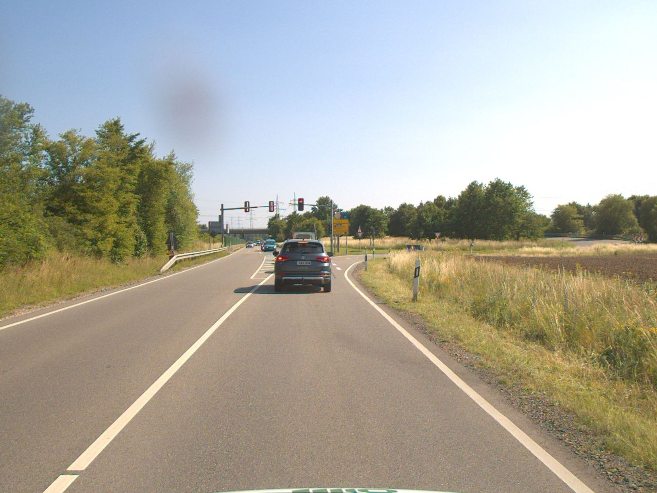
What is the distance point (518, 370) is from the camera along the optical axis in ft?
26.3

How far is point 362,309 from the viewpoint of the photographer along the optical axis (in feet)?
49.7

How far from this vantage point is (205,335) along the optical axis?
10798mm

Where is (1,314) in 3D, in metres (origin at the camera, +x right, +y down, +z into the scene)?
(-6.76, 1.35, 13.55)

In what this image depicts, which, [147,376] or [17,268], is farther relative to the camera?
[17,268]

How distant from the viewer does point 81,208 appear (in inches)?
1229

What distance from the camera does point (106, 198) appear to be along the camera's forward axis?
31704 mm

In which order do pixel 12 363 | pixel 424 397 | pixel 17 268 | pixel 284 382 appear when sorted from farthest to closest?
pixel 17 268
pixel 12 363
pixel 284 382
pixel 424 397

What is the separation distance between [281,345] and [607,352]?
4623mm

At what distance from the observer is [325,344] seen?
999cm

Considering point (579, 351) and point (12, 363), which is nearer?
point (12, 363)

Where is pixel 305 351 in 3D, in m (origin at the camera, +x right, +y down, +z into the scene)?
(-0.33, 1.42, 9.43)

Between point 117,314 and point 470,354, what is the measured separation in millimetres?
7735

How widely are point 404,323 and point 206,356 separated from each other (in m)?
4.94

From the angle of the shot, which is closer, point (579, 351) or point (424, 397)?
point (424, 397)

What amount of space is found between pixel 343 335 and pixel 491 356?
280 cm

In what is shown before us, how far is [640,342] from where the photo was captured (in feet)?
28.5

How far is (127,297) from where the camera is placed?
18120mm

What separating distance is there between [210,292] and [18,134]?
49.8ft

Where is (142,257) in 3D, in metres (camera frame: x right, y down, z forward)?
(-11.43, 0.64, 40.37)

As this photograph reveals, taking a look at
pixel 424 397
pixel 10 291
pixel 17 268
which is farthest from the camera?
pixel 17 268

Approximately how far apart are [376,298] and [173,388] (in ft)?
38.9

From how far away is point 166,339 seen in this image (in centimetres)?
1030
